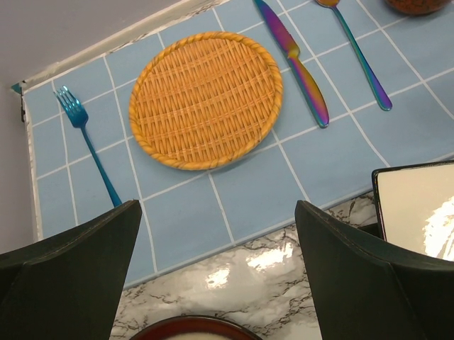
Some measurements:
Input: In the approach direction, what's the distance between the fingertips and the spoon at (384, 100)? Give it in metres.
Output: 0.163 metres
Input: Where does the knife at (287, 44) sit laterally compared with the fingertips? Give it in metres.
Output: 0.077 metres to the right
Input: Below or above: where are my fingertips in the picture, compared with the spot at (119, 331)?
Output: above
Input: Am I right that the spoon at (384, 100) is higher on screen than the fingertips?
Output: yes
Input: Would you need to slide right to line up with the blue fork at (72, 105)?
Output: no
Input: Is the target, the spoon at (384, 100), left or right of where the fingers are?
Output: right
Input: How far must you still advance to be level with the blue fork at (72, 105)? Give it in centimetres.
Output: 21.2 centimetres
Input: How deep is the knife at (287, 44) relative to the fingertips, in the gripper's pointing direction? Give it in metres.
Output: 0.251 metres
